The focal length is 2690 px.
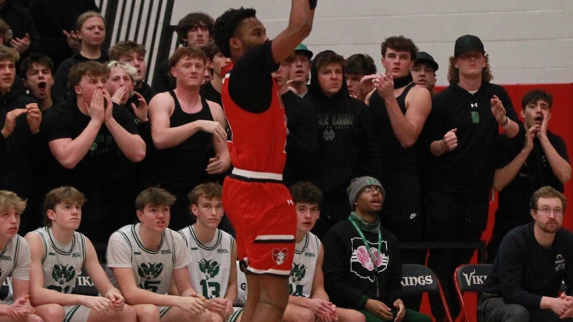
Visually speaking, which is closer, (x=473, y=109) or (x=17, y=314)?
(x=17, y=314)

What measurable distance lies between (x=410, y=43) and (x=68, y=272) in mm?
4879

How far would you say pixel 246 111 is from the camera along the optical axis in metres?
12.5

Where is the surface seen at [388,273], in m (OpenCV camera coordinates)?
(0.70, 0.77, 18.41)

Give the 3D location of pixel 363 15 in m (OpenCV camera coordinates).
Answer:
(0.74, -1.41, 26.03)

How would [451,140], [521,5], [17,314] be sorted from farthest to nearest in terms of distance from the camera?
[521,5] → [451,140] → [17,314]

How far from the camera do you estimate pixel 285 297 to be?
12882 millimetres

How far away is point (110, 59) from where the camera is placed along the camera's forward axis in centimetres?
2045

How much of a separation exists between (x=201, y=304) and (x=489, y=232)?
822 centimetres

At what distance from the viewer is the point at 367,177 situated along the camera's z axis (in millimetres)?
18930

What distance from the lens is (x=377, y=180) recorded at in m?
18.9

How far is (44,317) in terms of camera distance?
16291mm

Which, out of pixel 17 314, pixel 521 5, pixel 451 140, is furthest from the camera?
pixel 521 5

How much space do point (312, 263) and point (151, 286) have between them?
117 cm

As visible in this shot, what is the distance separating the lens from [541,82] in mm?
24231

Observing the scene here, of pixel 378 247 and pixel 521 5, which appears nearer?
pixel 378 247

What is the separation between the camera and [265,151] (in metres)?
12.6

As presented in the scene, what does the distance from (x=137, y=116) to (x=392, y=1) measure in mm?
7293

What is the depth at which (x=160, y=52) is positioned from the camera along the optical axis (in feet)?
87.0

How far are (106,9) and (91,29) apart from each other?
314 inches

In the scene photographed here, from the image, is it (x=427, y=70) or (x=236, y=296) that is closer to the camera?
(x=236, y=296)

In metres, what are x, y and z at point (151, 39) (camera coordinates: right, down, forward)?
(-1.36, -1.23, 27.28)

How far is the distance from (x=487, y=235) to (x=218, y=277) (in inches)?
282
